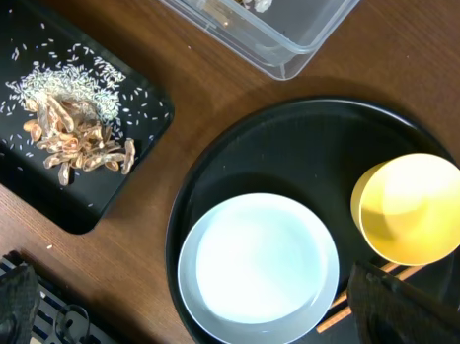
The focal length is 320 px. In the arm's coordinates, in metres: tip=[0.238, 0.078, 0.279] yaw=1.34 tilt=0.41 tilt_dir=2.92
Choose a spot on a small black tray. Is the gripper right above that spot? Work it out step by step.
Small black tray: at (297, 152)
Spot straight below the gripper: (197, 184)
Error right in the picture ≈ 0.118 m
Error up in the picture ≈ 0.039 m
Picture right, in the arm's axes = (cos(yaw), sin(yaw)) = (cos(1.34), sin(1.34)) = (0.229, 0.973)
Picture up, in the arm's axes = (-sin(yaw), cos(yaw)) = (-0.973, 0.229)
Move = error right × picture right + error up × picture up = 0.118 × (0.229, 0.973) + 0.039 × (-0.973, 0.229) = (-0.011, 0.124) m
Target = tip + move = (0.238, 0.078) + (-0.011, 0.124) = (0.227, 0.202) m
Distance to move = √((-0.011)² + 0.124²) = 0.124 m
Lined up (within 0.02 m)? 0.124 ≥ 0.02, so no
